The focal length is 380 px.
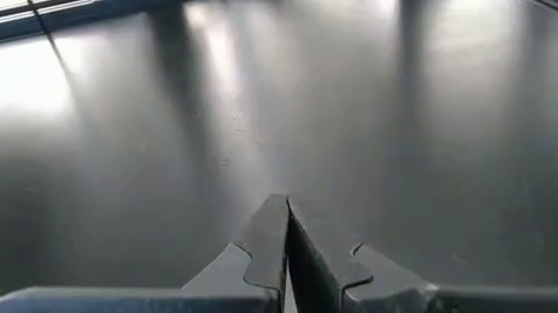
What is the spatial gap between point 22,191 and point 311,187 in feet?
0.65

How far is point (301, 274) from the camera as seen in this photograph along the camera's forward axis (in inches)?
3.35

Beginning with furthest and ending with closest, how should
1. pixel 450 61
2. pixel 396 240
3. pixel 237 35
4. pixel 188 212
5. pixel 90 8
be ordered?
pixel 90 8
pixel 237 35
pixel 450 61
pixel 188 212
pixel 396 240

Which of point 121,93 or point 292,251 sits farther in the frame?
point 121,93

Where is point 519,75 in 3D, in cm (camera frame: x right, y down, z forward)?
(17.4, -5.9, 28.5)

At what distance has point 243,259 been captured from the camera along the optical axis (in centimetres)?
6.7

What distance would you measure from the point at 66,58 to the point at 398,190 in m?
0.37

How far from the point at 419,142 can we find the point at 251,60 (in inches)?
6.70

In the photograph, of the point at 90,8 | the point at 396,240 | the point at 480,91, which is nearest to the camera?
the point at 396,240

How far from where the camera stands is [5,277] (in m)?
0.20

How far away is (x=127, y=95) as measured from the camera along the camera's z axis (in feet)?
1.07

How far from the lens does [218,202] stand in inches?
8.88

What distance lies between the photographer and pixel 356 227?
20.3cm

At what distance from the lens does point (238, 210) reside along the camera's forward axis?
220mm

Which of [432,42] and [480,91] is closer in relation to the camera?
[480,91]

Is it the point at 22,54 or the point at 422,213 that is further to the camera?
the point at 22,54

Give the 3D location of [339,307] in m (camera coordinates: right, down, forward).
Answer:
(0.010, 0.024, 0.063)

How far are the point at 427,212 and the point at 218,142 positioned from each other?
14.0cm

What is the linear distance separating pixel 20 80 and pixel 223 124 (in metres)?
0.25

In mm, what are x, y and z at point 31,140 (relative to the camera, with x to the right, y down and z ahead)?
(-201, -13, 295)

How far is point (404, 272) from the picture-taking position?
6.5 cm

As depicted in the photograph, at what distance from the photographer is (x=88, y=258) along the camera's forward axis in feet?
0.68

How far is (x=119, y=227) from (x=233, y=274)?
0.596 feet
